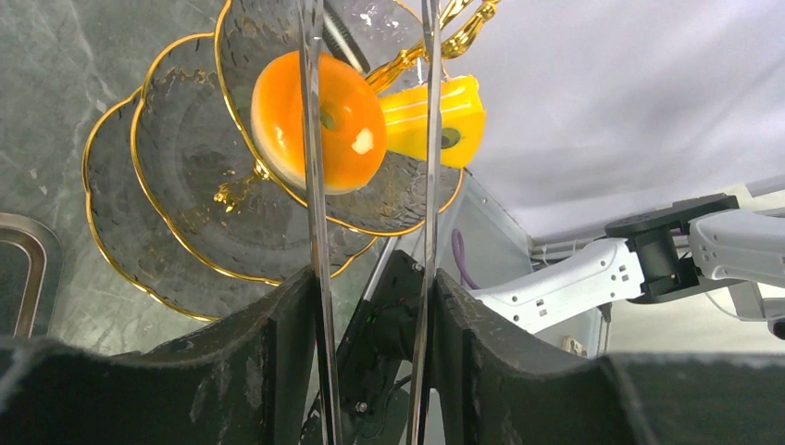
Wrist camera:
[request] Please say distance from gripper finger tip until the yellow treat at (404, 106). Use cm. Roughly is fine.
[reply] 10 cm
